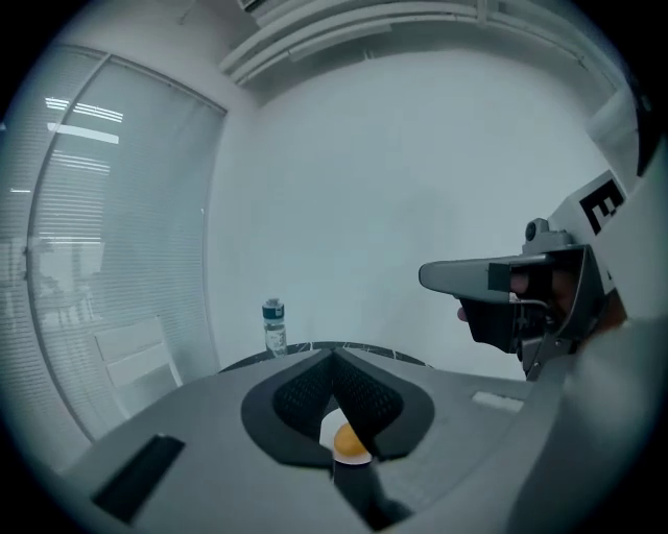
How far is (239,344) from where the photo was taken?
0.967m

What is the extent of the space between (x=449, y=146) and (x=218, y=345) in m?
1.893

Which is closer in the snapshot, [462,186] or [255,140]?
[462,186]

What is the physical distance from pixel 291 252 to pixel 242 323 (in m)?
0.641

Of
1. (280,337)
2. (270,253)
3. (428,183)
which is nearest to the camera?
(280,337)

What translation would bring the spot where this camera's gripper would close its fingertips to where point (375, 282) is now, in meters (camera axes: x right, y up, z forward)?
(0.183, -0.014, 0.607)

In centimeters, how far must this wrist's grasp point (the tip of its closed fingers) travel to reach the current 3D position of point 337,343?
65.8

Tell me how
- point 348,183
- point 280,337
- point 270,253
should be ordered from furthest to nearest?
point 270,253, point 348,183, point 280,337

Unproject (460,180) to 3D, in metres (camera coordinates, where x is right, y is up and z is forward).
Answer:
(0.564, 0.388, 0.537)

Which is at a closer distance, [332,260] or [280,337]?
[280,337]

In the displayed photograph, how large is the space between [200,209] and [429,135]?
1.427 meters

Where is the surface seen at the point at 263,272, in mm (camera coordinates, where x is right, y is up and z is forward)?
(-449, -32, 950)

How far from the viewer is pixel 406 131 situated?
2.049 ft

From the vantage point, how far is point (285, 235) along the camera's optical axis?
0.919 meters

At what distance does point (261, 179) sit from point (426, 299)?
1.244m

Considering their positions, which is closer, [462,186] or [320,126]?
[462,186]

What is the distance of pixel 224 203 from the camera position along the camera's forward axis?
1.024 m

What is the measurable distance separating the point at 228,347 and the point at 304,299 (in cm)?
73.2

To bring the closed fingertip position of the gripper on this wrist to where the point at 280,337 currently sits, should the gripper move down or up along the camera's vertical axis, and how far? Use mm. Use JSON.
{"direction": "down", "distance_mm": 170}

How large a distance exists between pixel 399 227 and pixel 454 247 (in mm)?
255

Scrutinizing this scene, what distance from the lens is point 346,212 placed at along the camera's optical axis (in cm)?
77.3

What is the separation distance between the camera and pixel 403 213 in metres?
0.659

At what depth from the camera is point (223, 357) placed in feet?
3.112

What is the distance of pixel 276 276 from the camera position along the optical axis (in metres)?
0.941

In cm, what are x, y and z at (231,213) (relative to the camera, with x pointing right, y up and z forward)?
(-79.1, 42.0, 104.9)

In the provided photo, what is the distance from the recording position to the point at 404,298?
656 millimetres

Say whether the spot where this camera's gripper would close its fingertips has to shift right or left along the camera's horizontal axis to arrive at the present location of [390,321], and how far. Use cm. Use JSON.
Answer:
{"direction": "right", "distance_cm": 25.1}
